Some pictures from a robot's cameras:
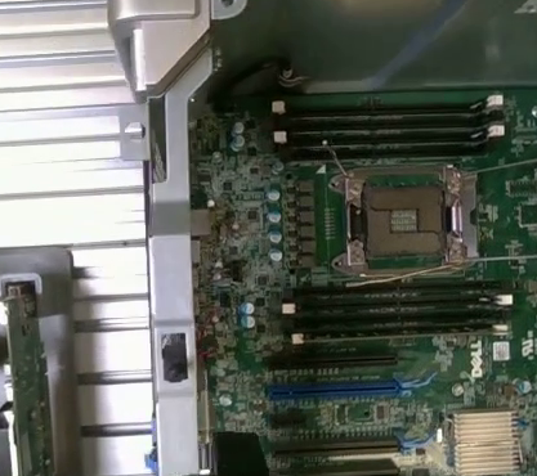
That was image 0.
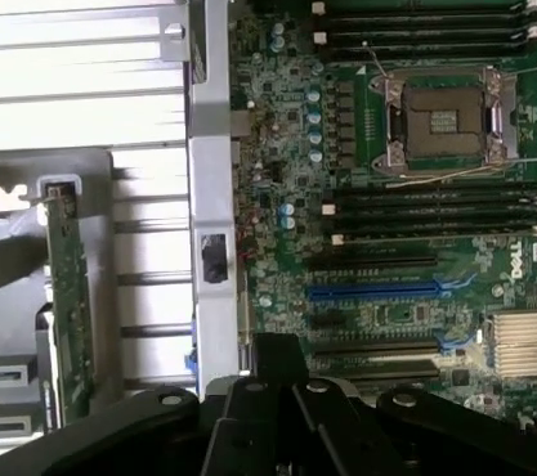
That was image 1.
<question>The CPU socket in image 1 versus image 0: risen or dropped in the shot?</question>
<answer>risen</answer>
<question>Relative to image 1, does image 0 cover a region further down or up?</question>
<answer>up</answer>
